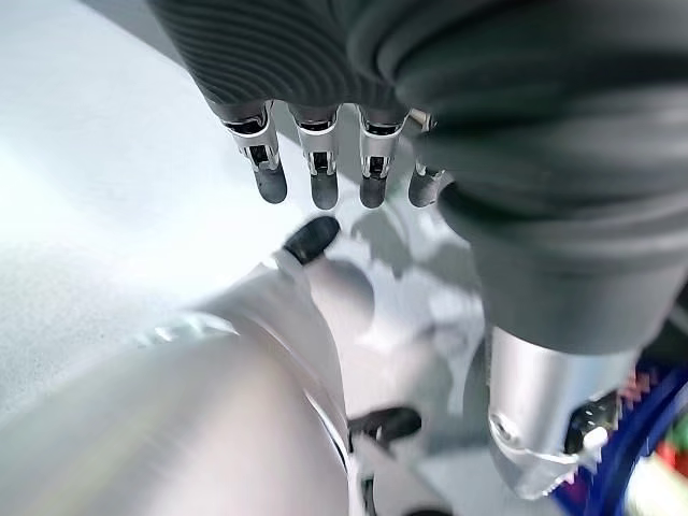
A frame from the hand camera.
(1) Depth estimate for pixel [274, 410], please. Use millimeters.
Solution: 128
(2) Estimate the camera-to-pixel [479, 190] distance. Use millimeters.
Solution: 67
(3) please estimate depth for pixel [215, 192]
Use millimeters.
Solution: 643
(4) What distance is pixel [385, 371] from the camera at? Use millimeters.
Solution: 718
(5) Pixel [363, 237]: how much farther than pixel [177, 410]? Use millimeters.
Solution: 564
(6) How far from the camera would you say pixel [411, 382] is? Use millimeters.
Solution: 726
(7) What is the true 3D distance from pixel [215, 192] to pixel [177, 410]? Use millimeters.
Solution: 598
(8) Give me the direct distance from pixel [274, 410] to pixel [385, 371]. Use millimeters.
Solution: 617
